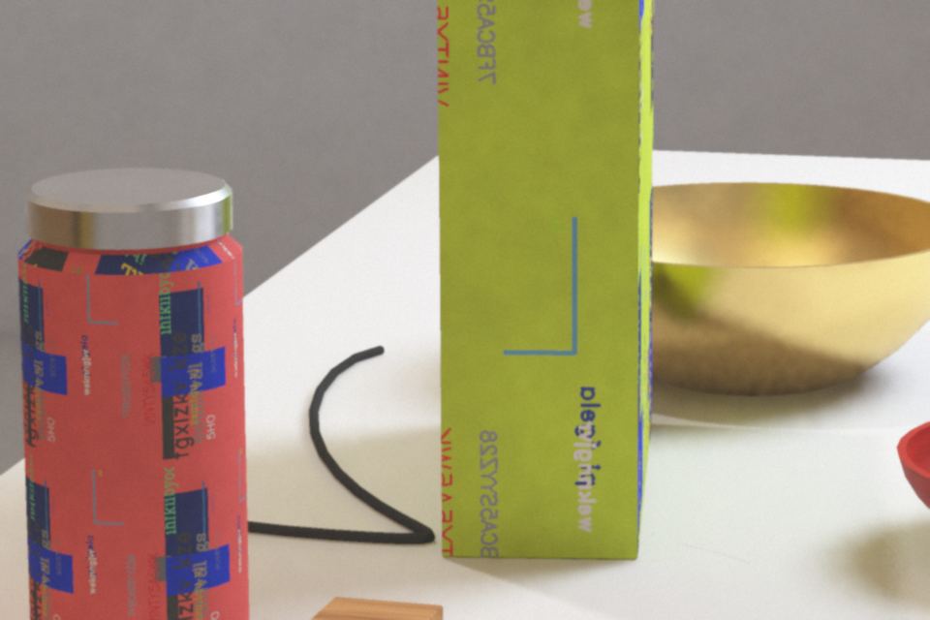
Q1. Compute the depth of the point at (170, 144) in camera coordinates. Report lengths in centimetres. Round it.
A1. 457 centimeters

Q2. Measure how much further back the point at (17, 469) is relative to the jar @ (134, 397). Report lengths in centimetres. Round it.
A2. 25 centimeters

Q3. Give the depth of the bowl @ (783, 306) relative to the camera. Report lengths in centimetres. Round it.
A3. 144 centimeters

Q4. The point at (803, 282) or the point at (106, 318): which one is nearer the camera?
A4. the point at (106, 318)

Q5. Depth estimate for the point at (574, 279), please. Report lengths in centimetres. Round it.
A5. 125 centimeters

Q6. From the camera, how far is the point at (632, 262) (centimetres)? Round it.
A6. 125 centimeters

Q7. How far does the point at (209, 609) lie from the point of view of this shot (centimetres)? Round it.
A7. 116 centimeters

